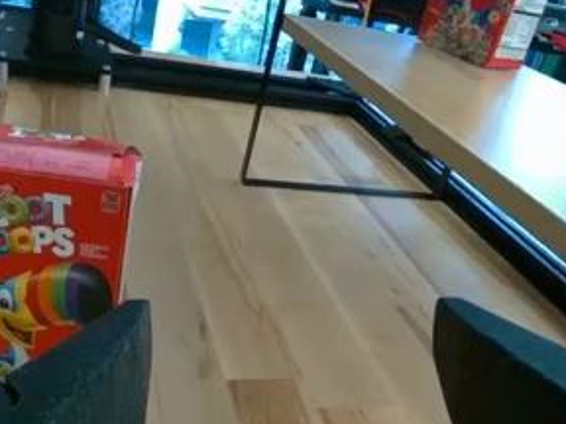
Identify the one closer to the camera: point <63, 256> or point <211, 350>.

point <63, 256>

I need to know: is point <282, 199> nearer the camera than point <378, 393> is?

no

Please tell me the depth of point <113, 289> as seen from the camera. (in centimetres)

approx. 24.3 cm

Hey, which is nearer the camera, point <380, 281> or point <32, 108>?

point <380, 281>

